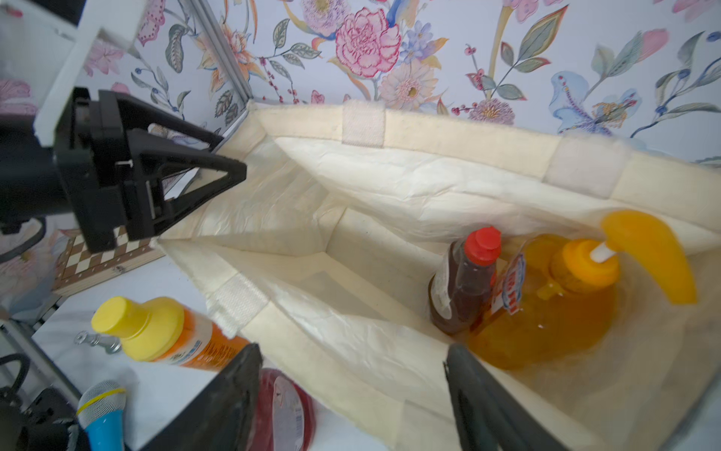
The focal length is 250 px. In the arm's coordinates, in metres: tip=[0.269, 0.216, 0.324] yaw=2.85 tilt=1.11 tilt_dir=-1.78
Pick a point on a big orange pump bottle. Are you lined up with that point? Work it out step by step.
Big orange pump bottle: at (546, 313)
Going straight down, the gripper lands at: (375, 385)
Gap right in the image ≈ 0.139 m
Gap up in the image ≈ 0.048 m
Image right, in the arm's axes = (cos(yaw), sin(yaw)) = (cos(2.85), sin(2.85)) = (-0.958, 0.287)
Image up, in the arm's axes = (-sin(yaw), cos(yaw)) = (-0.287, -0.958)
Move = gap right × image right + gap up × image up = 0.139 × (-0.958, 0.287) + 0.048 × (-0.287, -0.958) = (-0.147, -0.006) m
New position = tip + move = (0.269, 0.216) + (-0.147, -0.006) = (0.122, 0.210) m
Length of the move = √((-0.147)² + (-0.006)²) = 0.147 m
Lined up (within 0.02 m)? 0.147 ≥ 0.02, so no
